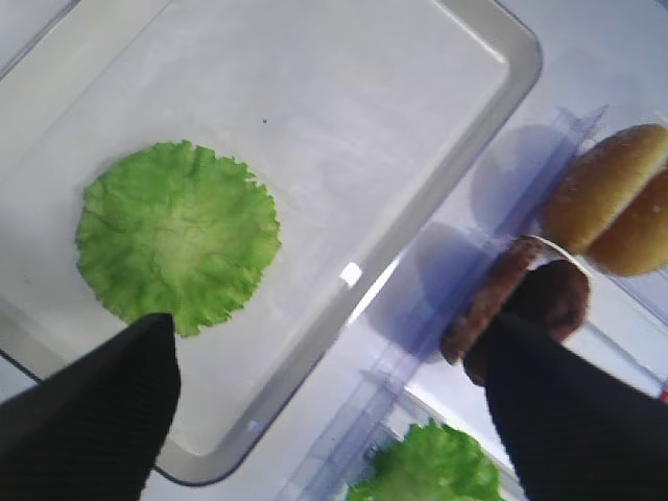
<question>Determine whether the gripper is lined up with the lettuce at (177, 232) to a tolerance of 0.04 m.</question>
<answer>No.</answer>
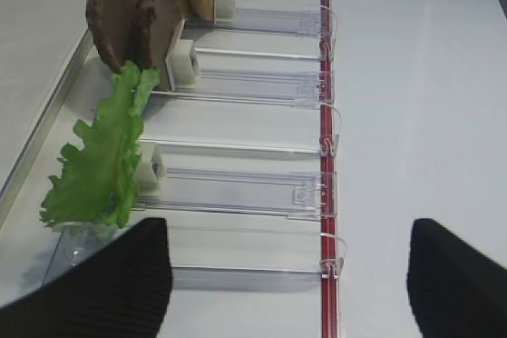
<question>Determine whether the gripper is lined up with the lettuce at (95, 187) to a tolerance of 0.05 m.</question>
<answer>No.</answer>
